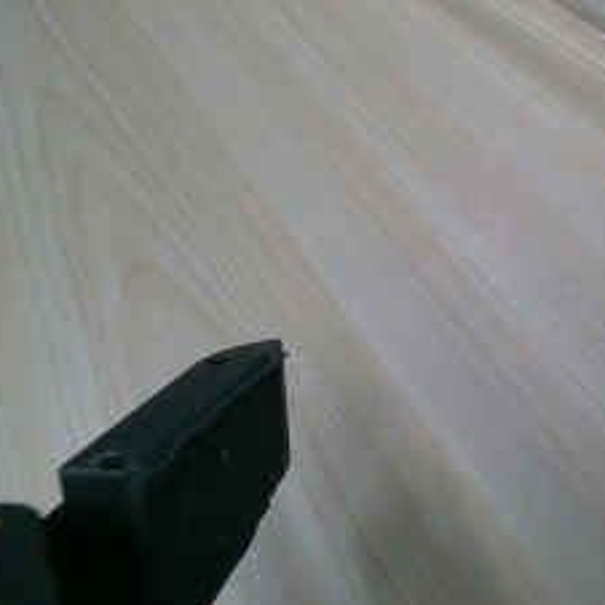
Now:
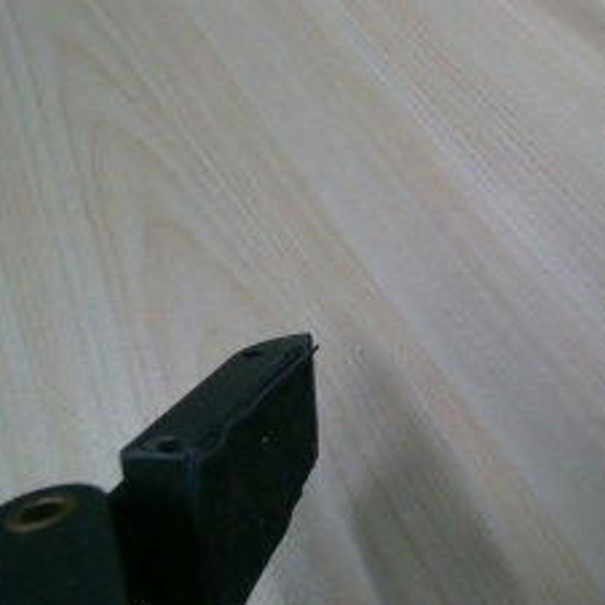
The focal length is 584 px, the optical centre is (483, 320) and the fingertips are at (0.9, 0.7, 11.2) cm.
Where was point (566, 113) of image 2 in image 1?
[532, 160]
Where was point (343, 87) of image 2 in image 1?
[320, 135]
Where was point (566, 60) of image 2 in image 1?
[532, 110]
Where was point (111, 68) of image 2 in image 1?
[92, 116]
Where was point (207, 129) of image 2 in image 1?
[187, 176]
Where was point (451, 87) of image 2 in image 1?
[423, 135]
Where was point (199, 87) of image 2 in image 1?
[179, 134]
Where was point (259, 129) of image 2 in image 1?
[238, 175]
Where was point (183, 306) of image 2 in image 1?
[161, 348]
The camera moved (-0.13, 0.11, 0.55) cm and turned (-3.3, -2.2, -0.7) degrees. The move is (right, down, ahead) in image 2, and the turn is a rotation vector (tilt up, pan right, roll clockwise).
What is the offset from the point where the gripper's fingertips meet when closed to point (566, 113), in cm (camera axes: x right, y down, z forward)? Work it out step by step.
Match in image 1: (532, 160)
Lens distortion: small, but the shift is too small to rely on once the turn is undone
Depth ≈ 15.1 cm
Right of the camera = (x − centre x) × depth ÷ focal length = (566 − 483) × 15.1 ÷ 584 = 2.1 cm
Down from the camera = (y − centre y) × depth ÷ focal length = (113 − 320) × 15.1 ÷ 584 = -5.4 cm
Offset = (right, down, depth) − fingertips = (2.1, -5.4, 15.1) − (0.9, 0.7, 11.2) = (1.2, -6.1, 3.9) cm
Between the fingers? no
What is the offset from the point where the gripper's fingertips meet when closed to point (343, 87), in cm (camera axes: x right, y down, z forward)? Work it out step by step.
Match in image 1: (320, 135)
Lens distortion: small, but the shift is too small to rely on once the turn is undone
Depth ≈ 16.1 cm
Right of the camera = (x − centre x) × depth ÷ focal length = (343 − 483) × 16.1 ÷ 584 = -3.9 cm
Down from the camera = (y − centre y) × depth ÷ focal length = (87 − 320) × 16.1 ÷ 584 = -6.4 cm
Offset = (right, down, depth) − fingertips = (-3.9, -6.4, 16.1) − (0.9, 0.7, 11.2) = (-4.8, -7.1, 4.9) cm
Between the fingers? no
